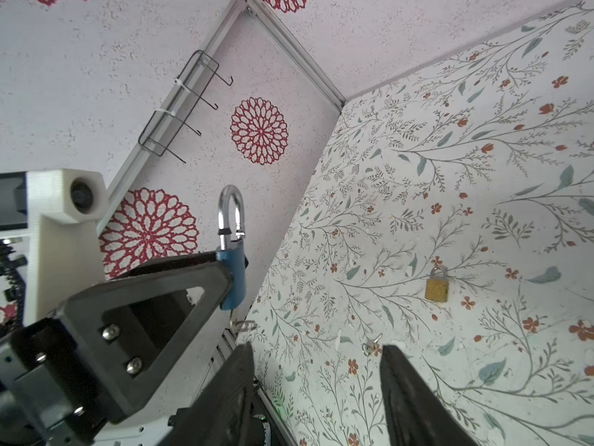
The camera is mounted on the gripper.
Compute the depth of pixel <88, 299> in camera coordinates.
0.136 m
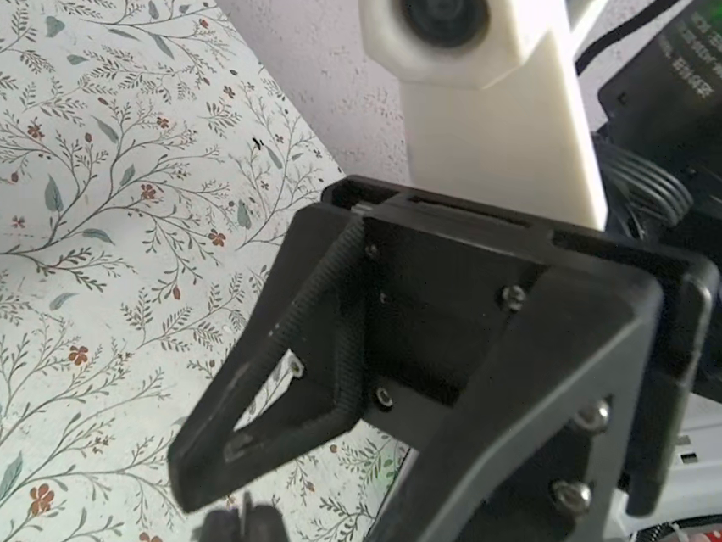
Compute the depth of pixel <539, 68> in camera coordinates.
0.133 m
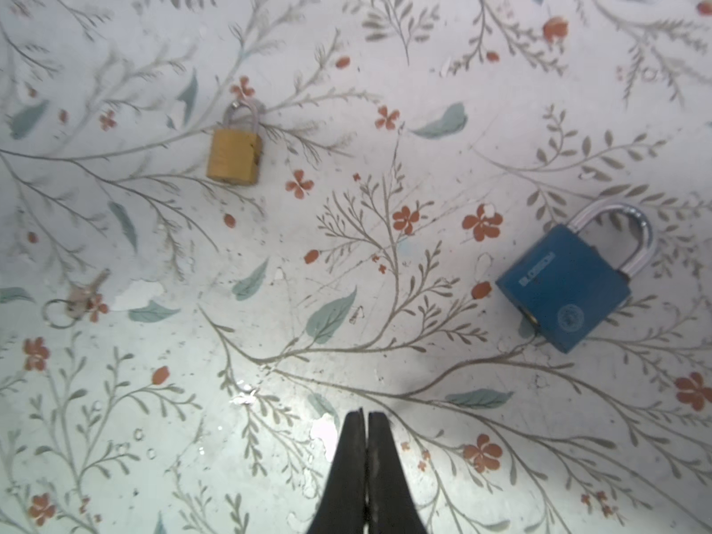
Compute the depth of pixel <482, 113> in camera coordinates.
0.141 m
